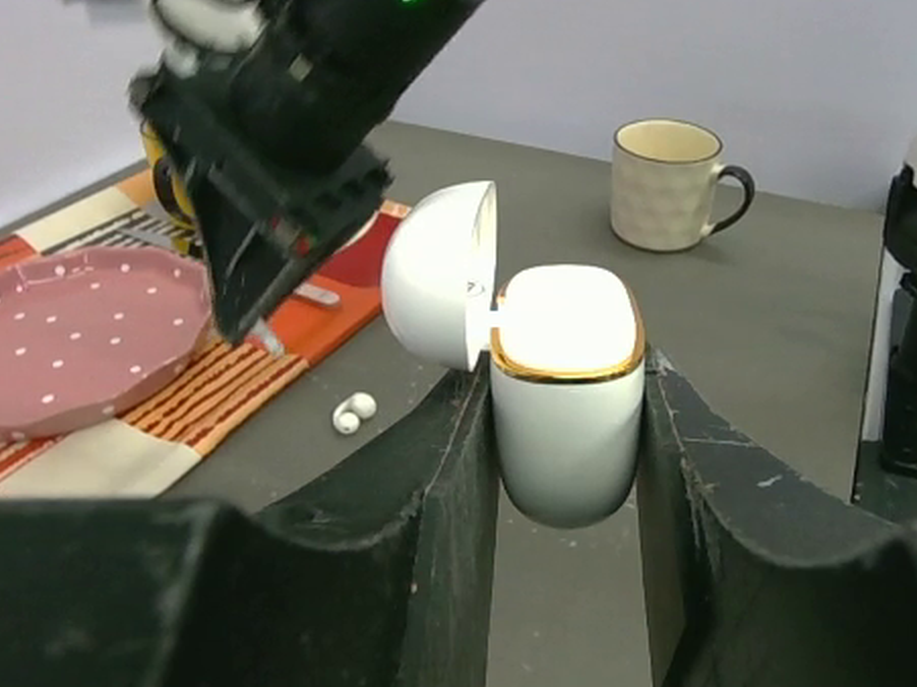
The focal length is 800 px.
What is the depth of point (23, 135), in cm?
70.8
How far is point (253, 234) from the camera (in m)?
0.34
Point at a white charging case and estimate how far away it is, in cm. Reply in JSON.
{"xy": [560, 332], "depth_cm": 11.4}
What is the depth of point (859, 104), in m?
0.77
